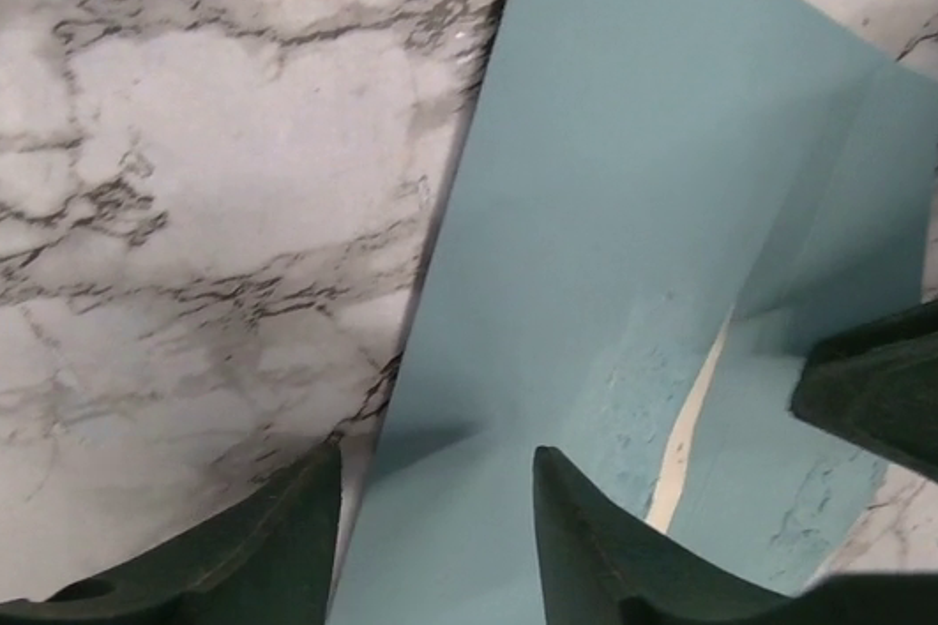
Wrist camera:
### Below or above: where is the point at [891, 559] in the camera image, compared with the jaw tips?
below

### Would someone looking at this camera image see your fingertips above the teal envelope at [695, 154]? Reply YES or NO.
NO

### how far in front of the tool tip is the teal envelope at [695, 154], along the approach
0.064 m

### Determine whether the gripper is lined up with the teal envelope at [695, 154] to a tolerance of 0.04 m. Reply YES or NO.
NO

